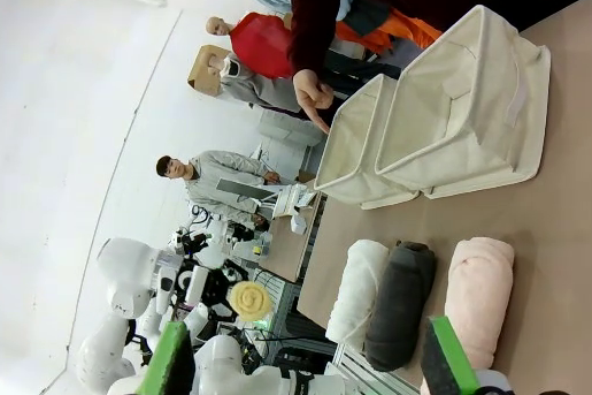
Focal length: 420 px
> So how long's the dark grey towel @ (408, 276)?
20.8 cm
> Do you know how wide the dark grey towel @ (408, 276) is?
7.3 cm
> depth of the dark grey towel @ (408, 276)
62.9 cm
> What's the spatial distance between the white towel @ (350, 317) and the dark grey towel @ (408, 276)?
18.8 cm
